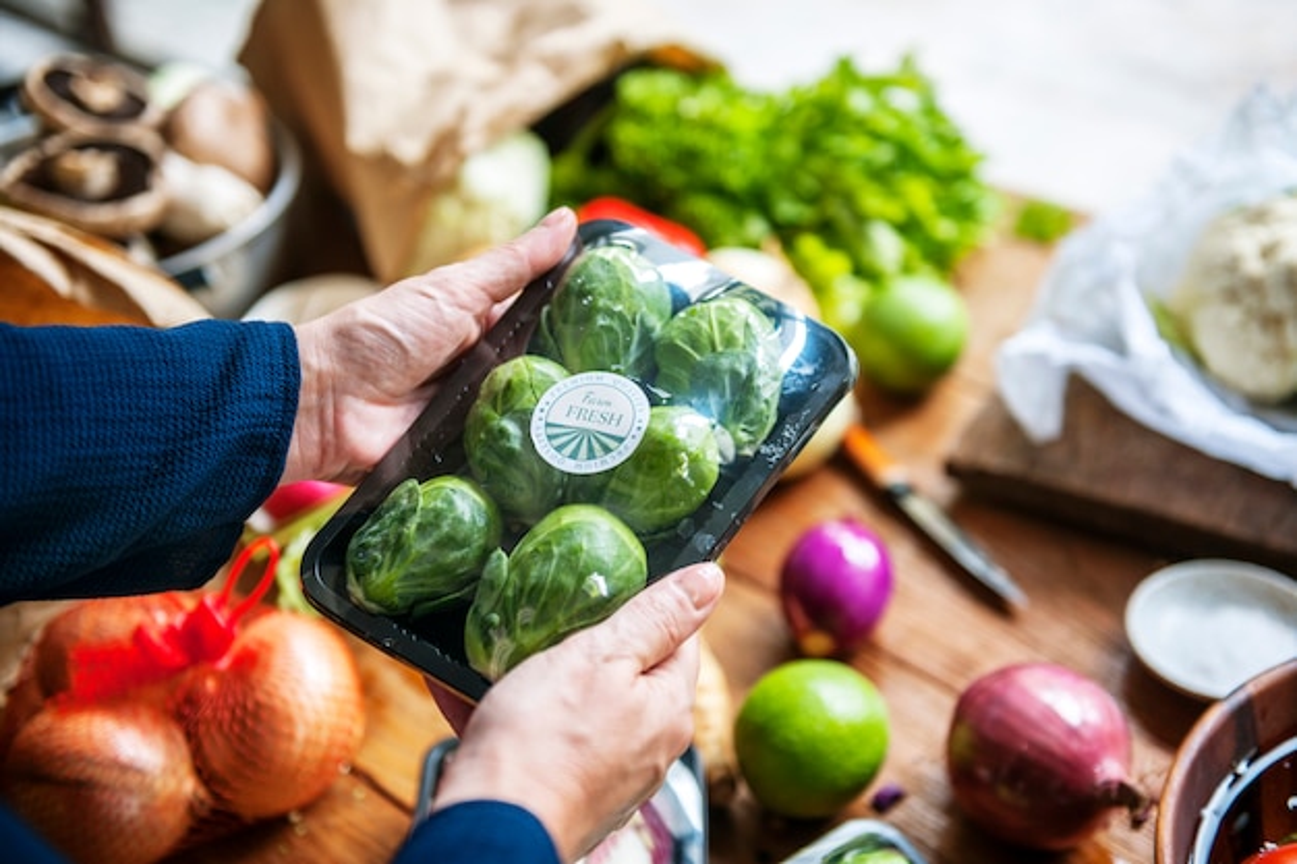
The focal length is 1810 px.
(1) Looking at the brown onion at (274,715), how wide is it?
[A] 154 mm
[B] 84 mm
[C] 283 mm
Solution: B
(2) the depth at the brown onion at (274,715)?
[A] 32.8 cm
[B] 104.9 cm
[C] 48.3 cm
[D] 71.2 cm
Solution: D
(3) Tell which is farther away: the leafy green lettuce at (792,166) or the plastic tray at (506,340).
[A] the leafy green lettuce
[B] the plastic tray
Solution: A
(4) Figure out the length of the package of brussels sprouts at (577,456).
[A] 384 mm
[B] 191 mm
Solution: B
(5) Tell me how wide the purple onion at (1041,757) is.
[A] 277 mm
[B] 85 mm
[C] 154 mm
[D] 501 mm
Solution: B
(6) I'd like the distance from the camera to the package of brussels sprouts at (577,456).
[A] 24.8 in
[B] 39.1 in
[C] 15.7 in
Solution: A
